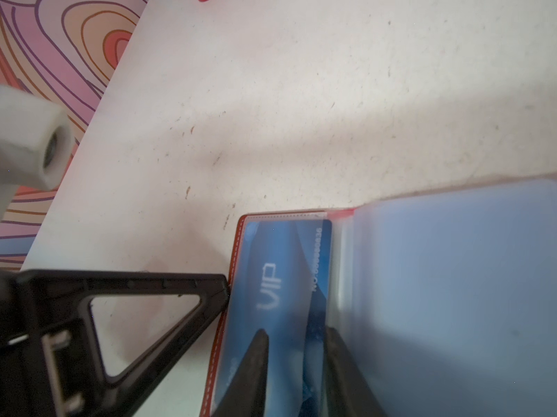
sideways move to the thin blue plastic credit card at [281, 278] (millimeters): 4 to the left
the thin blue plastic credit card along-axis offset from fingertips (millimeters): 25
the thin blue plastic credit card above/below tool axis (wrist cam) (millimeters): 8 up
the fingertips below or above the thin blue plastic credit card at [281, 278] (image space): below
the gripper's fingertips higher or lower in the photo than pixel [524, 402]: higher
